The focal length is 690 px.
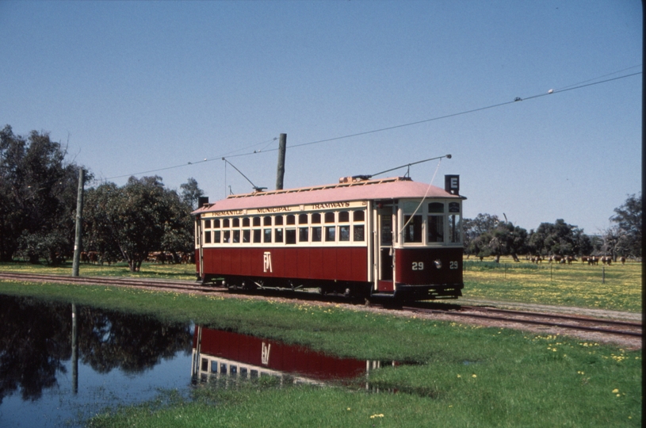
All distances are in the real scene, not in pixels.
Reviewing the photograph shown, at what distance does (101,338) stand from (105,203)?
29815 mm

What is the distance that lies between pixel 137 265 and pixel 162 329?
34.8 m

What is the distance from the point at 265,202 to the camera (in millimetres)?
23969

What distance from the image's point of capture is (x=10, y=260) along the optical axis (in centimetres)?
6506

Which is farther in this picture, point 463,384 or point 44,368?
point 44,368

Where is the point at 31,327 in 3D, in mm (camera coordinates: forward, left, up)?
(16344, 6933, -2703)

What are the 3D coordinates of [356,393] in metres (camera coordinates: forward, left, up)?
(8.91, -0.43, -2.33)

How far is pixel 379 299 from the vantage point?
69.2 feet

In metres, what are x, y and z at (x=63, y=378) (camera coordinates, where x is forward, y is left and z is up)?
(10.71, 4.05, -2.56)

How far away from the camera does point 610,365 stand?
33.6ft

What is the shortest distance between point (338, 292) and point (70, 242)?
156 ft

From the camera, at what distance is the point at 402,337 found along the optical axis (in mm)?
13664

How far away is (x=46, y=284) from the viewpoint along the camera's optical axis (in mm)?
28953

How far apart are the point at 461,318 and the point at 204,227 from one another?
13447 millimetres

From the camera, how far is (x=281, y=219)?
22.8 m

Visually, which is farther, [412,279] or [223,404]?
[412,279]

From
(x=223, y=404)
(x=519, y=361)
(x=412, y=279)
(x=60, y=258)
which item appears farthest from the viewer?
(x=60, y=258)

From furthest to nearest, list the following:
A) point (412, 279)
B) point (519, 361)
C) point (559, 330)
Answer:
point (412, 279), point (559, 330), point (519, 361)

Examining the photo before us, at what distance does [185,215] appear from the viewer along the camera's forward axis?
45.3 m

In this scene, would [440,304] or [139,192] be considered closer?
[440,304]

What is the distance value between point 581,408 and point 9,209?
63337mm

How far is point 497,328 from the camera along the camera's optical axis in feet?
48.3

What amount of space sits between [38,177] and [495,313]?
5741cm
